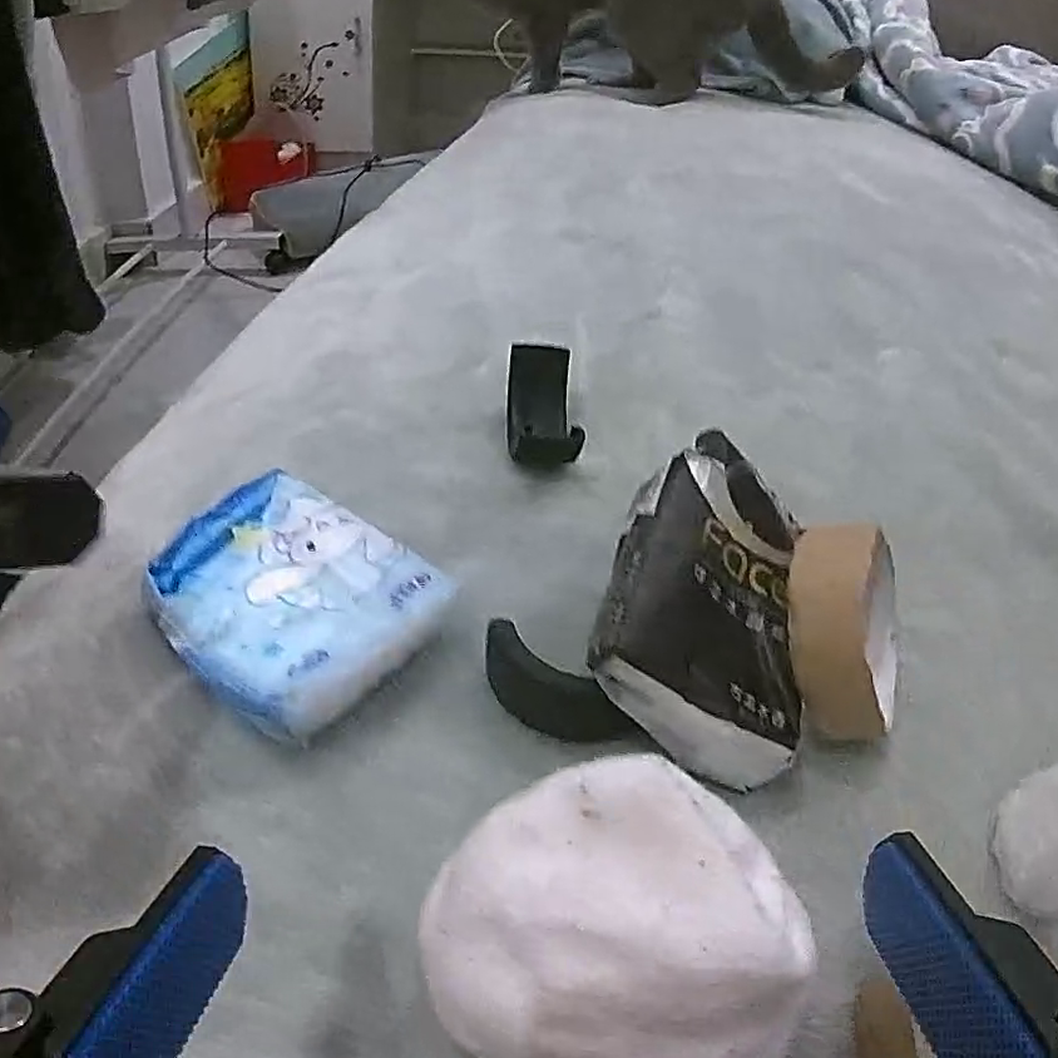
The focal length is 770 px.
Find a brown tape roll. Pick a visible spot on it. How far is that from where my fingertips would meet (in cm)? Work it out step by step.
Where the fingertips would meet: pixel (558, 836), depth ≈ 12.9 cm
Brown tape roll: pixel (843, 573), depth ≈ 16.8 cm
Ahead = object depth - fingertip depth = 16.8 - 12.9 = 3.9 cm
Right of the fingertips ≈ 6.6 cm
Down from the fingertips ≈ -4.8 cm
Straight-line distance = √(ahead² + right² + down²) = √(3.9² + 6.6² + (-4.8)²) = 9.0 cm
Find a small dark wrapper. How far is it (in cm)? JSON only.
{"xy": [690, 646], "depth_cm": 16.4}
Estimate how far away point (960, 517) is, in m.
0.252
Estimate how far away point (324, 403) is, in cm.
26.7
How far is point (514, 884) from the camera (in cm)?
12.3
